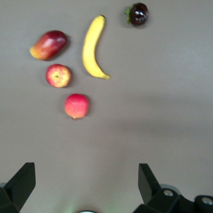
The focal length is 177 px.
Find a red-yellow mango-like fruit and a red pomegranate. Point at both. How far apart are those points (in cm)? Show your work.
Red-yellow mango-like fruit: at (47, 44), depth ≈ 51.9 cm
Red pomegranate: at (76, 106), depth ≈ 54.3 cm
Gap in the image plane ≈ 20.0 cm
Depth gap = 54.3 − 51.9 = 2.4 cm
Distance = √(gap in the image plane² + depth gap²) = √(20.0² + 2.4²) = 20.1 cm
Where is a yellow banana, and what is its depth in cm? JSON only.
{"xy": [92, 47], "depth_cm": 53.5}
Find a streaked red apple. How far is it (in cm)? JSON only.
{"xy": [57, 75], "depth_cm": 52.8}
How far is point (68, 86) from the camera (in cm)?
59.8
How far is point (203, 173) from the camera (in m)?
0.64
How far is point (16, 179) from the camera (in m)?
0.12
